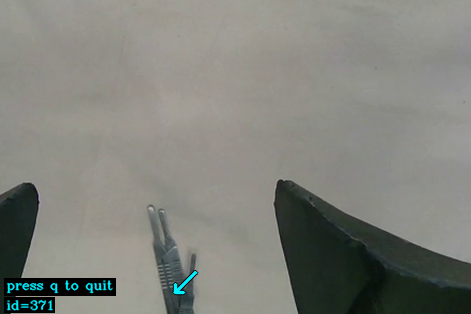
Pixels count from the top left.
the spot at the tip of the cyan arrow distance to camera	31.0 cm
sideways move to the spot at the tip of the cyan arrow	Right 0.5 cm
